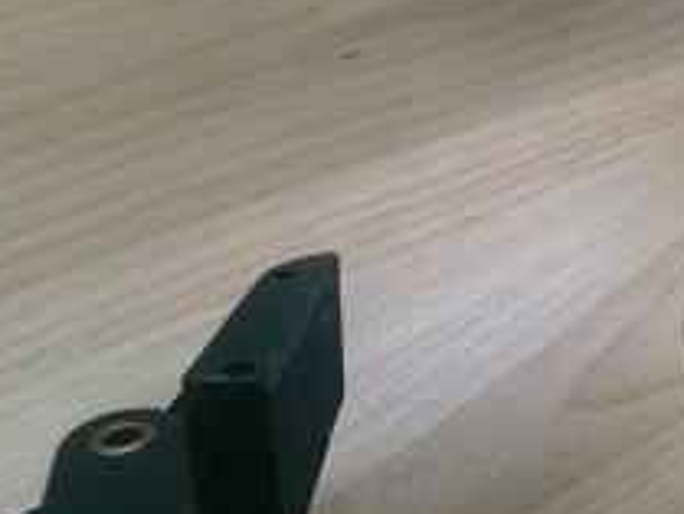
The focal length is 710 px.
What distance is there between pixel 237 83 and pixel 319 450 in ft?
0.386

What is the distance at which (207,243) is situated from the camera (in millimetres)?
152

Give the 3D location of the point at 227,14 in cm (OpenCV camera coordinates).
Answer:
(-3.0, -6.5, 20.0)

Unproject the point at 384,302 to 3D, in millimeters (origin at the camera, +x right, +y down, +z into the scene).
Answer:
(9, 9, 143)

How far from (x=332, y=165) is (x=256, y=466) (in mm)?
104

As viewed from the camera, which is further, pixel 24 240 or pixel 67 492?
pixel 24 240

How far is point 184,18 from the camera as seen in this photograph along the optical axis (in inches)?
7.82

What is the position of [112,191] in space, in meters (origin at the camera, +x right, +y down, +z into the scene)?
(-0.048, -0.014, 0.161)

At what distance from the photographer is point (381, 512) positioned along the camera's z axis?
11.8cm

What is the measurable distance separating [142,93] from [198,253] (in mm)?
52

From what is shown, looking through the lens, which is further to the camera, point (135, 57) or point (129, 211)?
point (135, 57)

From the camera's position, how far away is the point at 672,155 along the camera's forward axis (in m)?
0.171

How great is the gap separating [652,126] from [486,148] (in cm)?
4.8

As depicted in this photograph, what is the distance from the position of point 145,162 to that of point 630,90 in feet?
0.413

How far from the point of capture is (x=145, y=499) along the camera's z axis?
2.35 inches

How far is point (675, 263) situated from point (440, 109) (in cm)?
6.9

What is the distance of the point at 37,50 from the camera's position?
0.188 metres

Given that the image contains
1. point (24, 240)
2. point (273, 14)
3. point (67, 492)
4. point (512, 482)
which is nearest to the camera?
point (67, 492)

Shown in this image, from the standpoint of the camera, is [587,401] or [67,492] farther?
[587,401]

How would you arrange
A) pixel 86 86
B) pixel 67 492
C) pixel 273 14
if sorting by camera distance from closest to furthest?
pixel 67 492 → pixel 86 86 → pixel 273 14

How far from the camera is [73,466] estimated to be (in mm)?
65

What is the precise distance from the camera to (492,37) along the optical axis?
0.199 metres

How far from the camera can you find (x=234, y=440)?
71 millimetres
